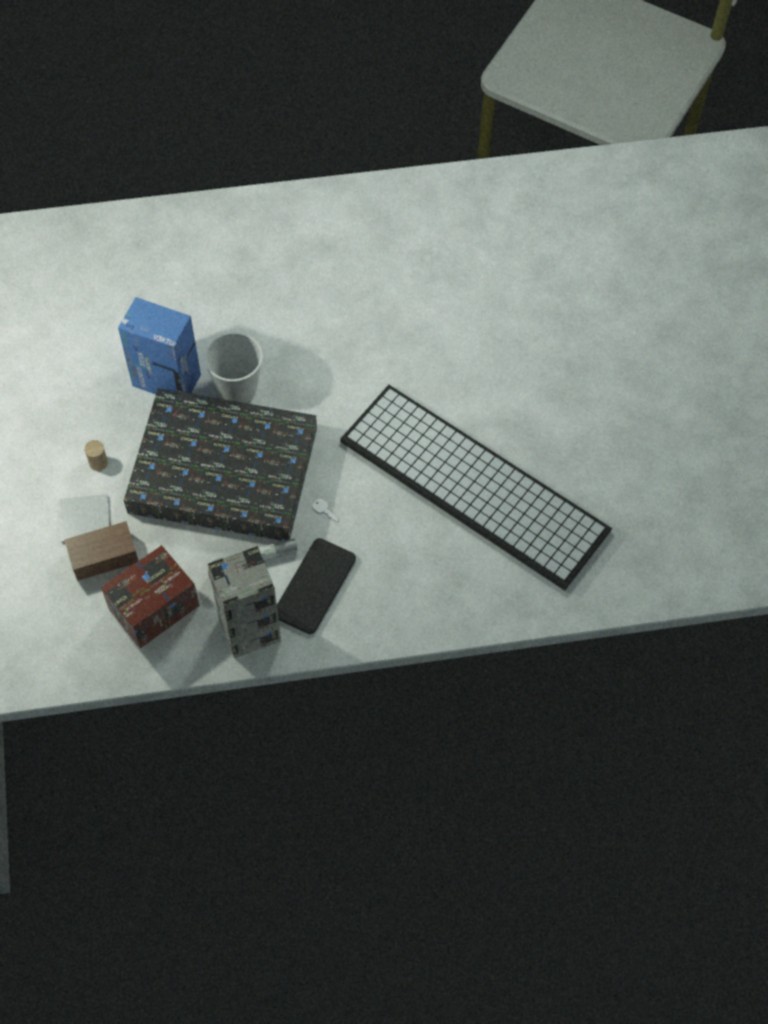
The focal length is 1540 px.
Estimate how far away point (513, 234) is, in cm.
266.6
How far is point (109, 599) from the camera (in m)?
2.259
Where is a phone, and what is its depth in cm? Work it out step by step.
Location: (315, 585)
Edge pixels: (291, 626), (337, 545)
Size in pixels = √((337 - 291)² + (626 - 545)²) = 93 px
True size ≈ 14.9 cm
Depth = focal length × true size / size in pixels = 1540 × 14.9 / 93 = 246.7 cm
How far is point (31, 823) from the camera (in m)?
3.118
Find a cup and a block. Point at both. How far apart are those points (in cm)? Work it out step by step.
Cup: pixel (234, 365), depth ≈ 251.2 cm
Block: pixel (101, 550), depth ≈ 233.2 cm
Gap across the image ≈ 34.9 cm
Depth gap = 251.2 - 233.2 = 18.0 cm
Total distance = √(gap across the image² + depth gap²) = √(34.9² + 18.0²) = 39.3 cm
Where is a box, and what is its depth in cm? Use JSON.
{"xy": [245, 601], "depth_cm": 214.1}
